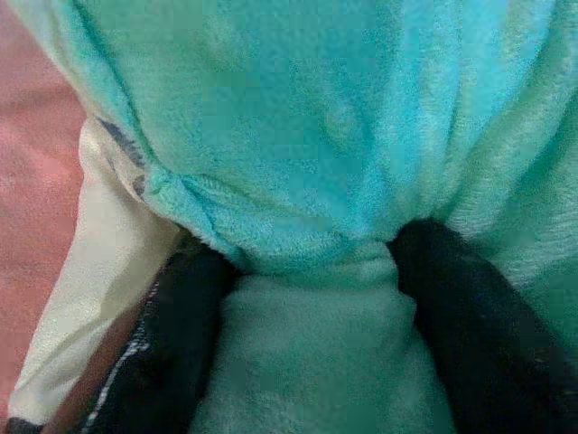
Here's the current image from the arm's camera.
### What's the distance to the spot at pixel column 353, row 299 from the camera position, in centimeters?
Approx. 7.7 centimeters.

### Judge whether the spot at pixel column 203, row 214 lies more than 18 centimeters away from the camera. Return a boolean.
False

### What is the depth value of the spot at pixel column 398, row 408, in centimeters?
Approx. 6.9 centimeters.

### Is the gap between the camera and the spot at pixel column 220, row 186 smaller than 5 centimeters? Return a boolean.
False

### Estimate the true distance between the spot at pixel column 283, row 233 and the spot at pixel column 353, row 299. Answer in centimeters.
Approx. 2.0 centimeters.

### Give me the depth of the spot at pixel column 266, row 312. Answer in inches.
Approx. 2.9 inches.

